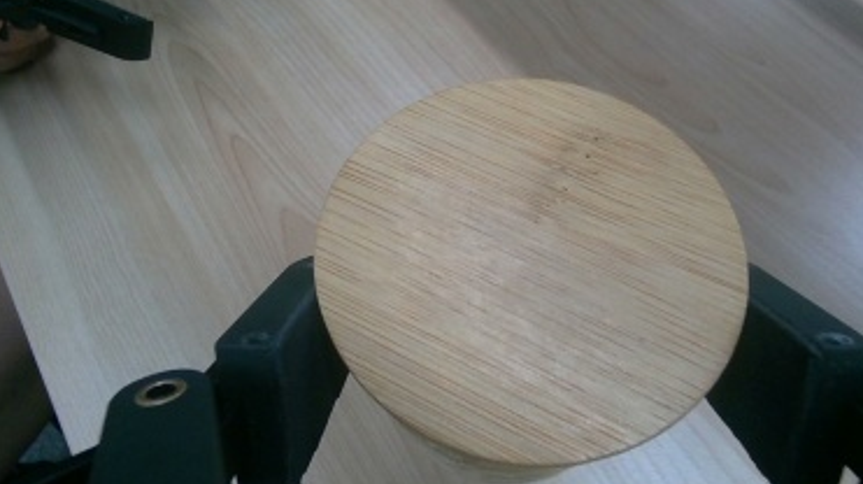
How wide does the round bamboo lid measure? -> 6.5 centimeters
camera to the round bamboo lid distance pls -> 7.6 centimeters
